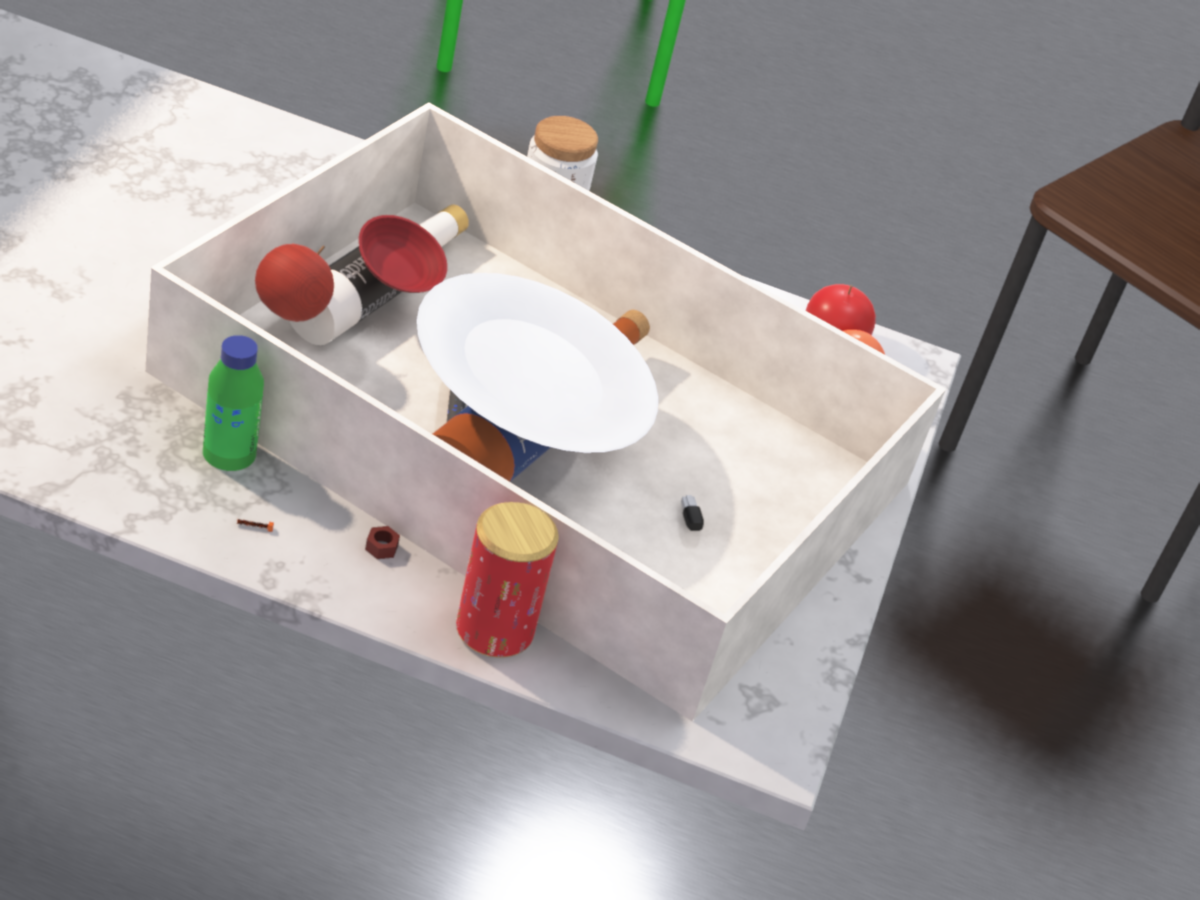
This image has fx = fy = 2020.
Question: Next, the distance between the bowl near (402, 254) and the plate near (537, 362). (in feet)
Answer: Approx. 0.7 feet.

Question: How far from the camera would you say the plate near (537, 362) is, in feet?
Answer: Approx. 5.9 feet.

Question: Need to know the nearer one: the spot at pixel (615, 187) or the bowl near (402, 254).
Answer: The bowl near (402, 254).

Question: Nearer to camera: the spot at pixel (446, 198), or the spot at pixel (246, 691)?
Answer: The spot at pixel (446, 198).

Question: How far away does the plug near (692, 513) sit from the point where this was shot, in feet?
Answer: Approx. 6.0 feet.

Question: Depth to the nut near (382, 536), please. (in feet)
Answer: Approx. 5.7 feet.

